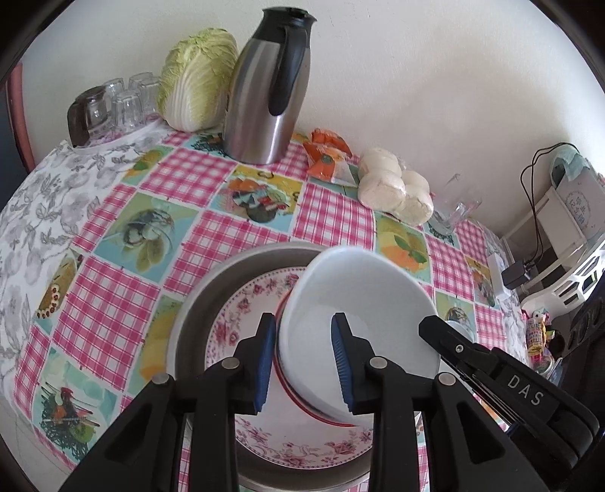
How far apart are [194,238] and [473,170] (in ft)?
2.197

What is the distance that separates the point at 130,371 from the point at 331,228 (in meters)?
0.316

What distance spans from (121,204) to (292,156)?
31.5 centimetres

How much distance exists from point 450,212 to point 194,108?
50.9cm

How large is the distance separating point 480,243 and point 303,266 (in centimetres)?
53.4

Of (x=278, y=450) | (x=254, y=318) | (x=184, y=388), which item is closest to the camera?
(x=184, y=388)

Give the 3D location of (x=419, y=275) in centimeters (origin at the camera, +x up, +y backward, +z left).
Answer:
(-2.5, -34.3, -19.1)

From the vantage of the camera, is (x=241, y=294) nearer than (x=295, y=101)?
Yes

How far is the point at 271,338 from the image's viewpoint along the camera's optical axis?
3.96 inches

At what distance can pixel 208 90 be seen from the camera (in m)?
0.292

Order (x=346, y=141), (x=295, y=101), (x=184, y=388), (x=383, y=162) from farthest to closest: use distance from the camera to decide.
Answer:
(x=346, y=141), (x=383, y=162), (x=295, y=101), (x=184, y=388)

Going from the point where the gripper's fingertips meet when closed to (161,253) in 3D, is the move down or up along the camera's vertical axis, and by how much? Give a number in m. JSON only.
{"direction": "up", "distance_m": 0.043}

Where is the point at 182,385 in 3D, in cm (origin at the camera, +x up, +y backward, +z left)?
(-4.5, -6.7, 4.3)

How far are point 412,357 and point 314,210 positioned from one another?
254 mm

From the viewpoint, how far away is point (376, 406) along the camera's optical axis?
0.061m

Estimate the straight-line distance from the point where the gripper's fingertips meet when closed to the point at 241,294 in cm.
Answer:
7.7

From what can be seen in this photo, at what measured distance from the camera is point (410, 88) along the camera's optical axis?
35.9 centimetres

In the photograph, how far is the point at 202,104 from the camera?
1.024 feet

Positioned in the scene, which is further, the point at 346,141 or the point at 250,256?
the point at 346,141

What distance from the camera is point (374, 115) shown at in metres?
0.434

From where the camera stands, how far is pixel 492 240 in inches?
20.73

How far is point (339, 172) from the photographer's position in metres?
0.374

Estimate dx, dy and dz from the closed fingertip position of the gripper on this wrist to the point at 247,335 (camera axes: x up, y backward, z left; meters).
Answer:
(-0.032, -0.063, 0.047)

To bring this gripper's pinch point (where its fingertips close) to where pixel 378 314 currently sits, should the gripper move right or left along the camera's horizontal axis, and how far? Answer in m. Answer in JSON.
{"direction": "right", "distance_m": 0.057}

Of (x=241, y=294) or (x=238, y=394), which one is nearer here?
(x=238, y=394)

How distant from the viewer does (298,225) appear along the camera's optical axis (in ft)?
1.058

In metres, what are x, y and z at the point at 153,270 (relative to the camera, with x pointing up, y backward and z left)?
(-0.011, -0.228, 0.170)
